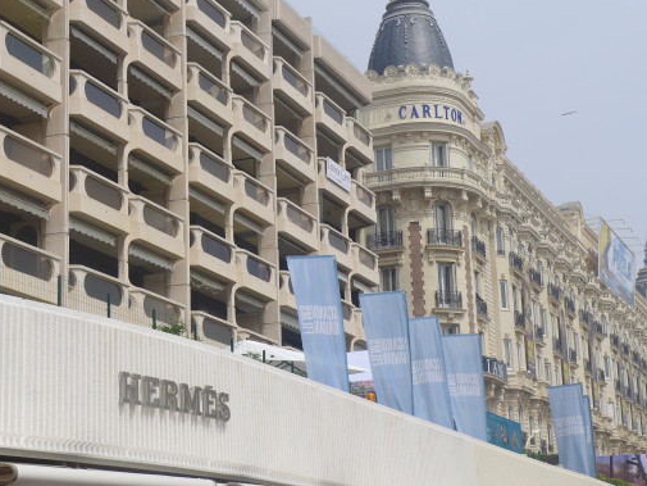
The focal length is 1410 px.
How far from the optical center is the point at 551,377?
77.5 m

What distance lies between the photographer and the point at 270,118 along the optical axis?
4917 cm

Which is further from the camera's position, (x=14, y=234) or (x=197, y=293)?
(x=197, y=293)

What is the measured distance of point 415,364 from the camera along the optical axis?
29777 mm

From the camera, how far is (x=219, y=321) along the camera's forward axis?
41779mm

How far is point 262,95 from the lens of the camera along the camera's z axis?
4986cm

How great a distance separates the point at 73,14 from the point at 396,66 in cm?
3261

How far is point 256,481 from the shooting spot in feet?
61.5

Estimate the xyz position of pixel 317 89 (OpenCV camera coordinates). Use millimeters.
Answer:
(-259, -6217, 57216)

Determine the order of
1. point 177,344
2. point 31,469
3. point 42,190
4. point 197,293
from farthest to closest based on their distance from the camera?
point 197,293, point 42,190, point 177,344, point 31,469

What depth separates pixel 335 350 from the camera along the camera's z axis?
991 inches

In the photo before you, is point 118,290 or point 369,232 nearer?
point 118,290

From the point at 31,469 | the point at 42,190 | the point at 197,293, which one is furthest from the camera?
the point at 197,293

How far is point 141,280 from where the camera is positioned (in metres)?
41.2

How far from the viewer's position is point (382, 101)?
66.9 meters

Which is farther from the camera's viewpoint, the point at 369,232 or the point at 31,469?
the point at 369,232

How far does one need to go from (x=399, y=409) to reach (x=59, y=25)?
15.3m

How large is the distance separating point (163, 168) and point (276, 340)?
8.17 m

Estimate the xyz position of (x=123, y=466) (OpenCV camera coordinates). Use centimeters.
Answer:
(-225, 251, 1584)

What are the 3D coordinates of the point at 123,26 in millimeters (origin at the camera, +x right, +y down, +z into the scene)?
(-5621, -6091, 39686)

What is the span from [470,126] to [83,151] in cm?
3303

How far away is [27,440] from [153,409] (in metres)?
2.37

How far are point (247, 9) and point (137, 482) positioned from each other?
3667cm
